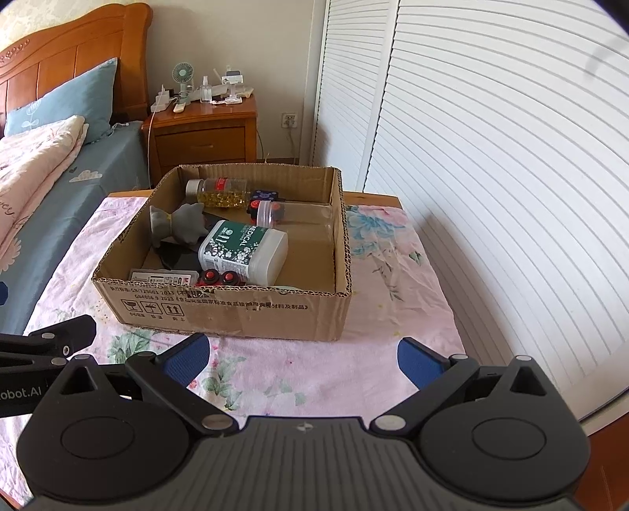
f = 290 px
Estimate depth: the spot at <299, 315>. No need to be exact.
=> About 26 cm.
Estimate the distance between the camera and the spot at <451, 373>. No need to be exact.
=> About 8 cm.
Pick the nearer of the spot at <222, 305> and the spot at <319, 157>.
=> The spot at <222, 305>.
